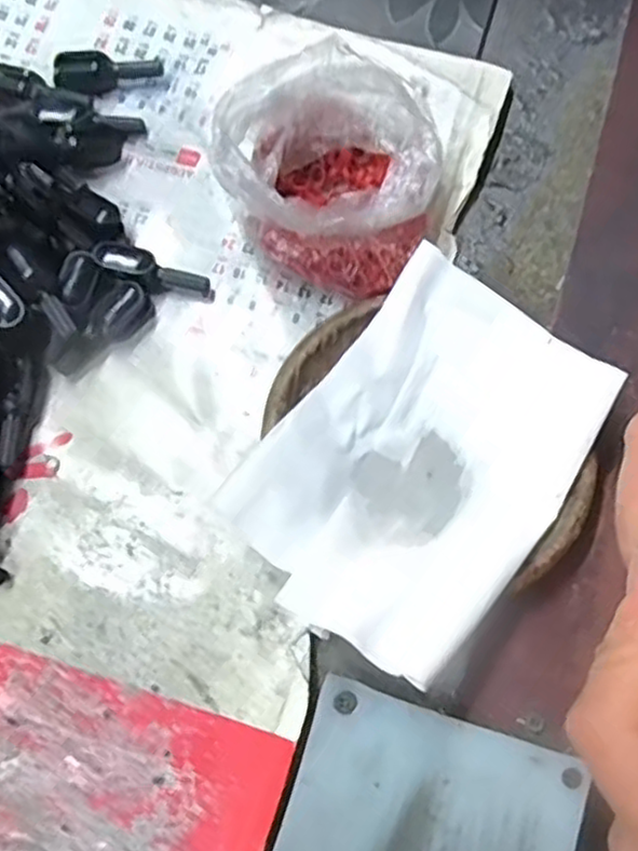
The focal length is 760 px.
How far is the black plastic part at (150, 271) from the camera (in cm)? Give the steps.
Edges: (95, 247), (210, 299)
Actual size ≈ 4.9 cm
Size in the image = √((210 - 95)² + (299 - 247)²) = 126 px
Depth = focal length · actual size / size in the image = 760 · 4.9 / 126 = 29.6 cm
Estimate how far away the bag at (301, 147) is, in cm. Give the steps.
Edges: (331, 38), (332, 294)
Actual size ≈ 9.6 cm
Size in the image = √((332 - 331)² + (294 - 38)²) = 256 px
Depth = focal length · actual size / size in the image = 760 · 9.6 / 256 = 28.5 cm
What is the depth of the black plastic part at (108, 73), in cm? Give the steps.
Edges: (54, 60), (163, 75)
Actual size ≈ 4.5 cm
Size in the image = √((163 - 54)² + (75 - 60)²) = 110 px
Depth = focal length · actual size / size in the image = 760 · 4.5 / 110 = 31.1 cm
